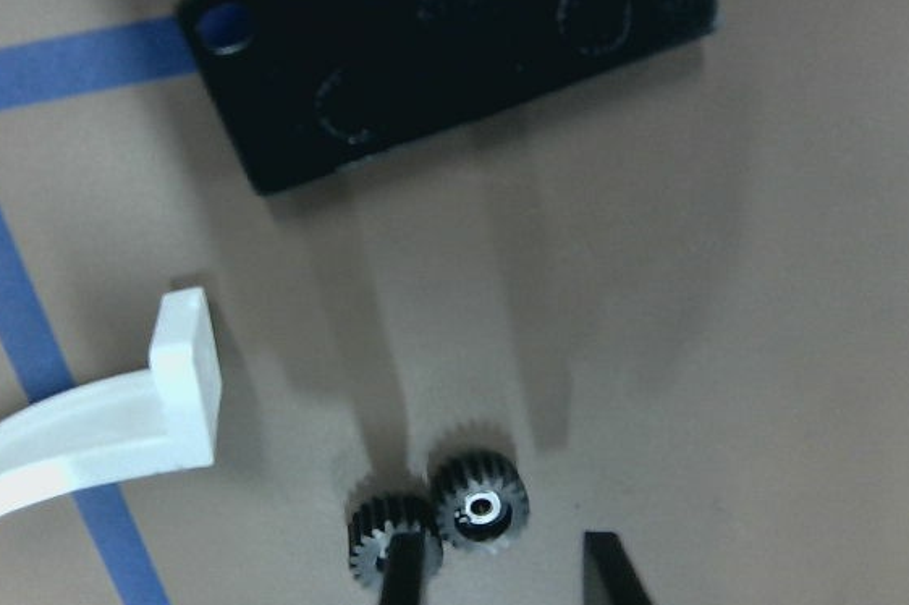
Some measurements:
Question: How far should the jaws open to grab the small dark bearing gear at pixel [479, 492]? A rough figure will do.
Answer: 2 cm

Question: Report the depth value at the small dark bearing gear at pixel [479, 492]. A rough figure will do.
Answer: 17 cm

